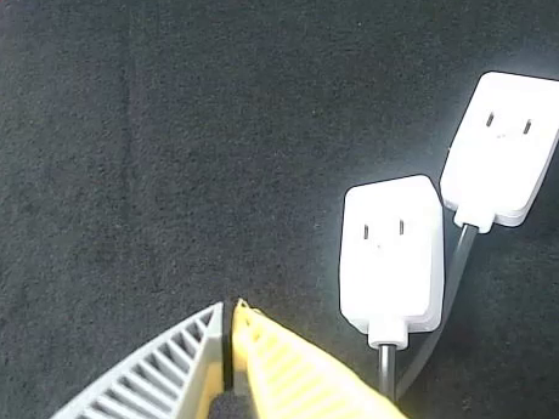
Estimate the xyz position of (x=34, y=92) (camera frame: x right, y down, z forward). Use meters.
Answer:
(-0.138, -0.066, 0.310)

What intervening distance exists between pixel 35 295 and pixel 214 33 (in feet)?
0.523

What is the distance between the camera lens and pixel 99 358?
0.689ft

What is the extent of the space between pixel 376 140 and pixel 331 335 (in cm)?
8.4

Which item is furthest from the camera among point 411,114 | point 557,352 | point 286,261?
point 411,114

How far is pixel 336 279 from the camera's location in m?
0.201

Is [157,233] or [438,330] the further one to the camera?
[157,233]

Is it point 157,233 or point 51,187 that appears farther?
point 51,187

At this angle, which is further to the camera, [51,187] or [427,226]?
[51,187]

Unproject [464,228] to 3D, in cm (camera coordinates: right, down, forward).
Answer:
(6.1, 0.6, 18.6)

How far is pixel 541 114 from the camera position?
7.39 inches

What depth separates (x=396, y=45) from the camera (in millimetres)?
253

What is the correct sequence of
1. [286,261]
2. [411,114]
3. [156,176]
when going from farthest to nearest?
[156,176] → [411,114] → [286,261]

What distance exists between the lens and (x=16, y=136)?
29.4cm

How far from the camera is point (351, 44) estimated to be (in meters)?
0.261

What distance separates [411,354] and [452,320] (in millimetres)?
18

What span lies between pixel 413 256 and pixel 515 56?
111 mm

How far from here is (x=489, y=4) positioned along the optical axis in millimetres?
252

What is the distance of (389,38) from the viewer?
25.7 cm

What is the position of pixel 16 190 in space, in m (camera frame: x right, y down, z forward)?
(-0.132, -0.010, 0.273)

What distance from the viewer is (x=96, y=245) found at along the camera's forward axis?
240 millimetres

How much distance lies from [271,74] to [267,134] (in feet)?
0.118

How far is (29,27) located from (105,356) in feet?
0.780
